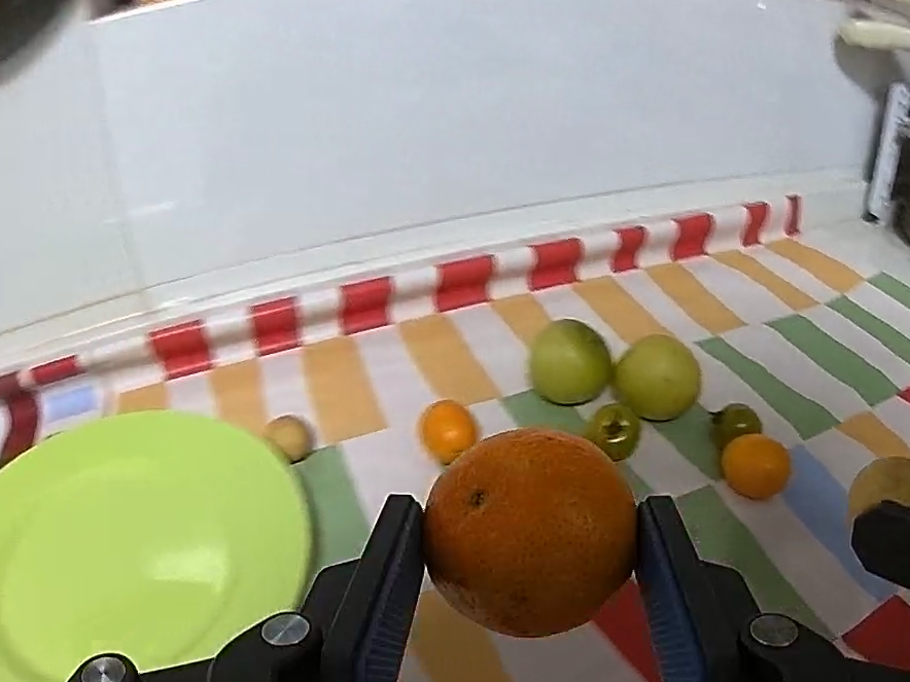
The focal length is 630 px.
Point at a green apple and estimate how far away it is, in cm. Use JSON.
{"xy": [566, 355], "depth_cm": 35.8}
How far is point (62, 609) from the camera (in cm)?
22.7
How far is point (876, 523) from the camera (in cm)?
12.8
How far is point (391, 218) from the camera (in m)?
0.441
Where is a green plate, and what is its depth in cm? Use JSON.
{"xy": [149, 536], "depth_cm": 27.5}
